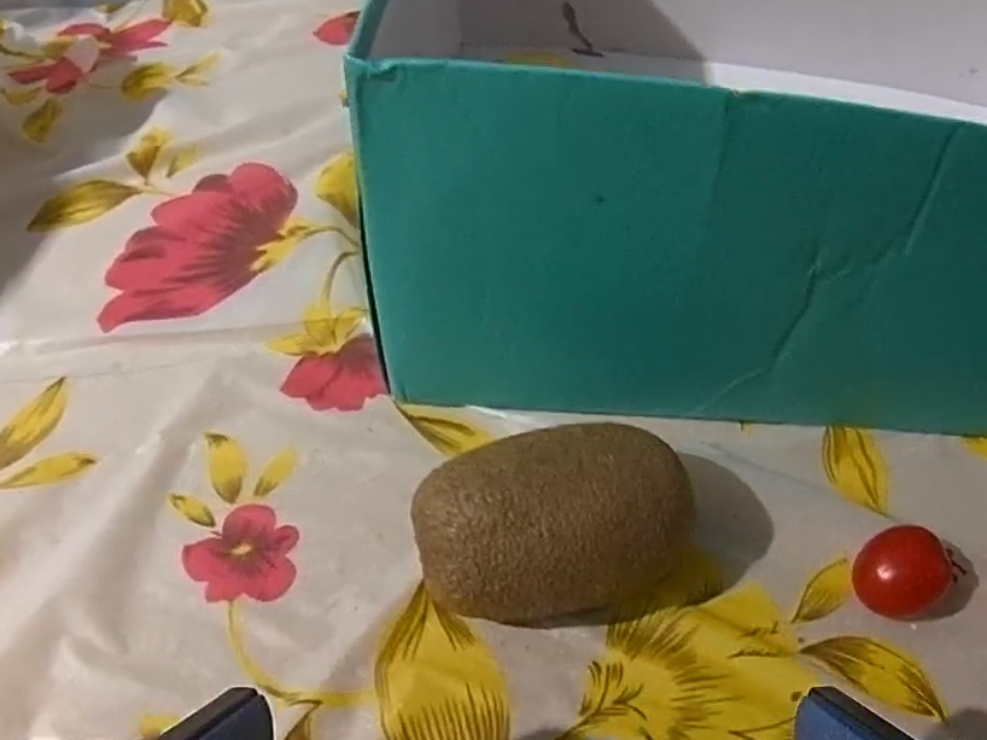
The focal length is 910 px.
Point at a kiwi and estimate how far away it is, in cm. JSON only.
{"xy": [571, 518], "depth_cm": 19.8}
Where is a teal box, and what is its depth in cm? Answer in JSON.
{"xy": [711, 126], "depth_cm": 17.2}
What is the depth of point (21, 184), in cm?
31.8
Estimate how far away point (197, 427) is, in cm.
25.0
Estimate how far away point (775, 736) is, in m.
0.20
